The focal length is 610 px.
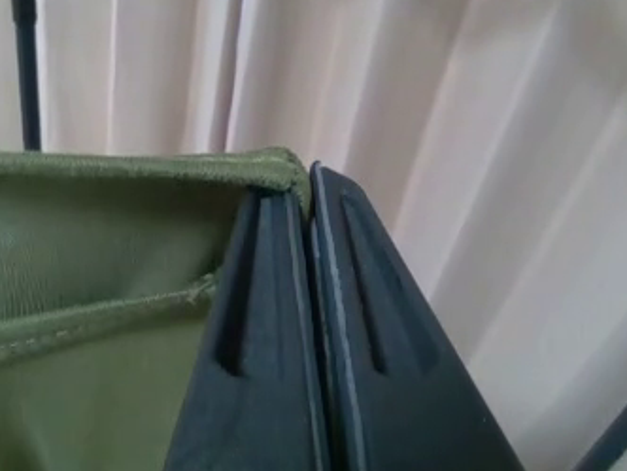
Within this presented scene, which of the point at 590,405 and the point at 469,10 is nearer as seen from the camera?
the point at 469,10

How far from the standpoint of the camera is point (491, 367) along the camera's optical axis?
93.4 cm

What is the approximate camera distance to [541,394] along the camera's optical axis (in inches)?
36.48

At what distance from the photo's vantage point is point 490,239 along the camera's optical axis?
0.817 meters

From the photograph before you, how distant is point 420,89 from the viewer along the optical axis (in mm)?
726

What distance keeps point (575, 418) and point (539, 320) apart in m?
0.183

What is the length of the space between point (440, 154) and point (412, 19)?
178mm

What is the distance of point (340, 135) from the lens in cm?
82.1

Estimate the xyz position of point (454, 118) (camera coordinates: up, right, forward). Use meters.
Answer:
(0.140, 0.167, 0.755)

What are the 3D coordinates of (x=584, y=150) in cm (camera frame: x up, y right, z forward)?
(9.2, 29.2, 69.5)

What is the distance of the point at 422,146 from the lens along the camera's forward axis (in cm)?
79.1

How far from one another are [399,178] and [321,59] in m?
0.181

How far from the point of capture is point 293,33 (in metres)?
0.753

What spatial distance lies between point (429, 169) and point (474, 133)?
76 millimetres

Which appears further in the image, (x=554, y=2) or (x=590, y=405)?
(x=590, y=405)

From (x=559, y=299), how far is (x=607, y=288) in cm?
5.8

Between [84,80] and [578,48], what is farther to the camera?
[84,80]

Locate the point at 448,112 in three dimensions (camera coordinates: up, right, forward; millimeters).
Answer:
(146, 160, 752)

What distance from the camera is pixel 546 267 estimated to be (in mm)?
798

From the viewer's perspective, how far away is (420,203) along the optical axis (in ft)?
2.760

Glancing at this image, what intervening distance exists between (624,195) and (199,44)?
55.2 cm
